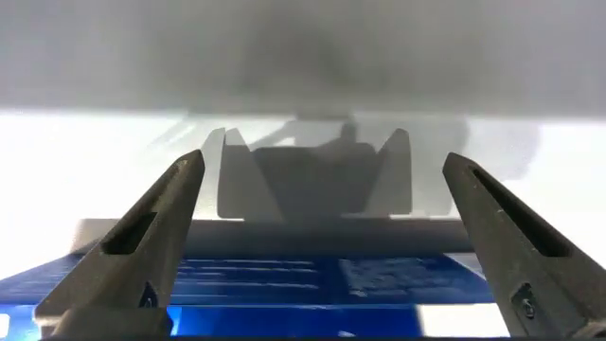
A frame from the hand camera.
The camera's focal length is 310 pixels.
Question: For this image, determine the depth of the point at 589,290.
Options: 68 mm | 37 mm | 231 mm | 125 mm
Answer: 68 mm

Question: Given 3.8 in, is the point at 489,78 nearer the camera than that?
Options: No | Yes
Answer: No

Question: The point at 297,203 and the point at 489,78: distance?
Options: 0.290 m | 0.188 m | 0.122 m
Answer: 0.122 m

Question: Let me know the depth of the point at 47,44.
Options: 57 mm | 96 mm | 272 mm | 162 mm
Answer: 162 mm

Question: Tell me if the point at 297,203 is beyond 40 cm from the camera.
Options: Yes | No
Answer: No

